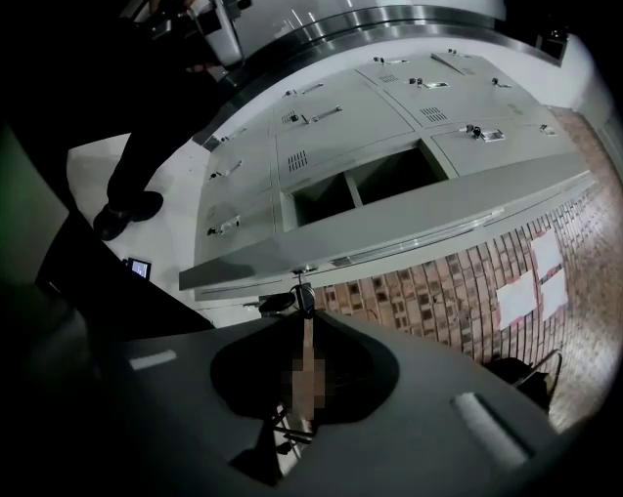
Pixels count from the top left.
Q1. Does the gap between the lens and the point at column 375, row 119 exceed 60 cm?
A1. No.

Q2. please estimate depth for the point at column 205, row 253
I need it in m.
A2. 0.530 m.

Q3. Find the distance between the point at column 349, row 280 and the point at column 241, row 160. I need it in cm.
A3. 64.8 cm.

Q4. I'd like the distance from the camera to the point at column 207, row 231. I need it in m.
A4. 0.510 m.

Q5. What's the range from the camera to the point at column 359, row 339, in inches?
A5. 2.6 in.

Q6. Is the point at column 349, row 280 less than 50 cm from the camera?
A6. Yes.

